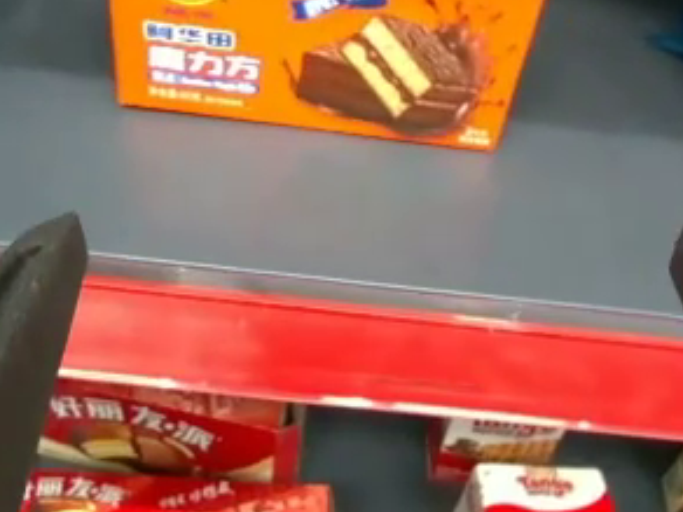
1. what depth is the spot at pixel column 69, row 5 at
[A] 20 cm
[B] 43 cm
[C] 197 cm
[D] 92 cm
B
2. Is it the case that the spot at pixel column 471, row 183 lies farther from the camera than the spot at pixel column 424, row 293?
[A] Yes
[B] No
A
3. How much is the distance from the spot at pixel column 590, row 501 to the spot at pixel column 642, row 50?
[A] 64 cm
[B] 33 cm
B
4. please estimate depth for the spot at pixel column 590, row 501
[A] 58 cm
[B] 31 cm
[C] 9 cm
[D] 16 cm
A
